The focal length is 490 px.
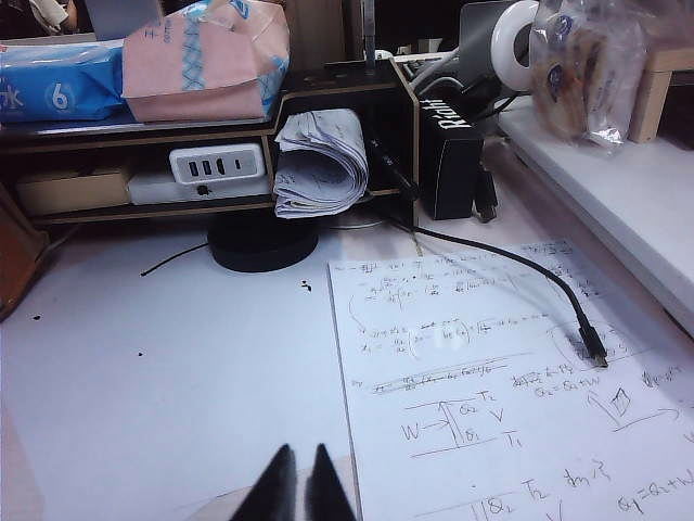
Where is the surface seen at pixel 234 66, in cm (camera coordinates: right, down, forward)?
(-9.1, -14.8, 38.1)

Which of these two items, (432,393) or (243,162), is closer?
(432,393)

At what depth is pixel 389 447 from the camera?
265mm

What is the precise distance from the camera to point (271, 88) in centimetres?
42.3

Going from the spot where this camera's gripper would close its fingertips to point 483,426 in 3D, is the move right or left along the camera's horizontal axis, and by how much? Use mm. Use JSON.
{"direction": "right", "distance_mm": 81}

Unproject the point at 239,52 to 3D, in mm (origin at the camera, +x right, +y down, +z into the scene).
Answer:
(-88, -160, 384)

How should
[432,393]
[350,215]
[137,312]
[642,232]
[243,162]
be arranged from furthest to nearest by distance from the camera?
[350,215]
[243,162]
[137,312]
[642,232]
[432,393]

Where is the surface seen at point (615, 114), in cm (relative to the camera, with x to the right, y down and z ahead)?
(23.9, -13.2, 45.2)

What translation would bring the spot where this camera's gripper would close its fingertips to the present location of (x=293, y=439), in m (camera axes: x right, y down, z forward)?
(-0.024, 0.063, 0.178)

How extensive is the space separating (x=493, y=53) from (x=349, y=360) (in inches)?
14.93

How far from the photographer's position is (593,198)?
38.8 centimetres

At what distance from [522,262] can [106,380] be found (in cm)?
31.7

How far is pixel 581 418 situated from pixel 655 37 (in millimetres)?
335

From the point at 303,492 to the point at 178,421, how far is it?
9.1 cm

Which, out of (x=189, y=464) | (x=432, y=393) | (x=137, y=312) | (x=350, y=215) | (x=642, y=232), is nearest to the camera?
(x=189, y=464)

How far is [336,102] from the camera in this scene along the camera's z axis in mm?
489

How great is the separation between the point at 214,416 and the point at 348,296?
13.7cm

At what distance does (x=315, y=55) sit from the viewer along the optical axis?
61.3 cm

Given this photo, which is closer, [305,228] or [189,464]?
[189,464]

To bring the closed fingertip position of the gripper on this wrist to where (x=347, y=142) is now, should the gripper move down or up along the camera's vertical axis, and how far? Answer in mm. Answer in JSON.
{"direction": "up", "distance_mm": 129}

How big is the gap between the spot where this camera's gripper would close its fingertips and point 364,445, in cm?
18.3

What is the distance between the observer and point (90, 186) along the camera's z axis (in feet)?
1.434

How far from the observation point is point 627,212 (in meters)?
0.363

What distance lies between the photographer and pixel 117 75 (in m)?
0.414

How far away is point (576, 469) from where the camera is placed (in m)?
0.249

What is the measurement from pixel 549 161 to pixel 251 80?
276 mm
